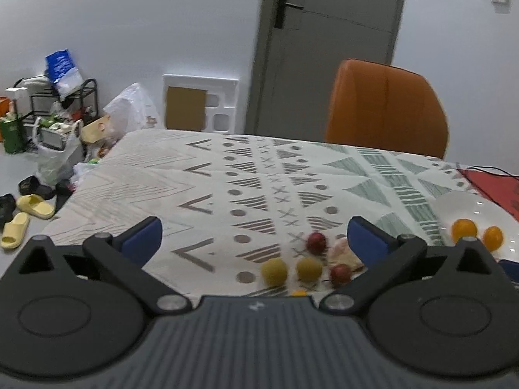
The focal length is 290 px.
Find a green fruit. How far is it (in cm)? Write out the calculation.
Location: (273, 270)
Edge pixels: (263, 278), (287, 266)
Size in the image = sqrt((287 - 263)^2 + (278 - 266)^2) = 27 px
Physical size ≈ 2.5 cm
Distance from the camera = focal length * physical size / size in the image = 290 * 2.5 / 27 = 26.9 cm
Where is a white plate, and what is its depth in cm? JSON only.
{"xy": [454, 206], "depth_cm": 36.6}
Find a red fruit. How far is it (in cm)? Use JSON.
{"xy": [315, 242], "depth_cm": 29.6}
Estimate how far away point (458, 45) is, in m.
1.04
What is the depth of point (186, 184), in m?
0.38
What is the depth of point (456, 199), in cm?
37.1
